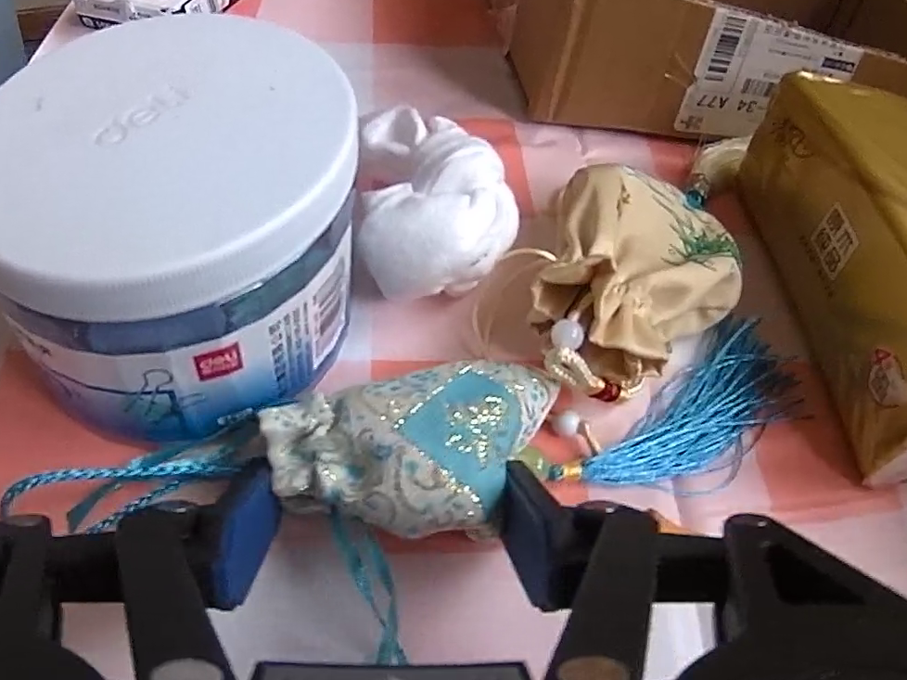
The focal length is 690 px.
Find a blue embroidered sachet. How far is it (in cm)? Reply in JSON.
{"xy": [422, 440], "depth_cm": 13.3}
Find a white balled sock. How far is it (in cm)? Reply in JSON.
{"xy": [440, 212], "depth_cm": 17.8}
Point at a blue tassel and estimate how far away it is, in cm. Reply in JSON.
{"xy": [686, 421], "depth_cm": 18.0}
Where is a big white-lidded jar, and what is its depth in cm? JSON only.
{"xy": [158, 208], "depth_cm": 12.9}
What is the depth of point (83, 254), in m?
0.121
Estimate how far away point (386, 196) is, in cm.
18.6
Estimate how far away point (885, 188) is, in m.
0.166
